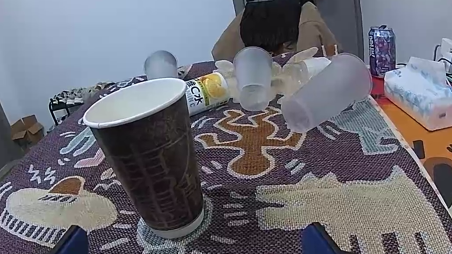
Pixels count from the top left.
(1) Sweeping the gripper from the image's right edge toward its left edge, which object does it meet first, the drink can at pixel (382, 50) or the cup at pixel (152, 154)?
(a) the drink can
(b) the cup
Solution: a
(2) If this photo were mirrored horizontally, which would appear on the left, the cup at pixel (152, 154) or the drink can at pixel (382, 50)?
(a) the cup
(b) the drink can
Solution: b
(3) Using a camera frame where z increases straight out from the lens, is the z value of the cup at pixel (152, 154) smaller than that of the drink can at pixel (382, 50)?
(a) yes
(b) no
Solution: a
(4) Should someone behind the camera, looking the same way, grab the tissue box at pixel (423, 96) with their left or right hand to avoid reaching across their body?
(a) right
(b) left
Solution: a
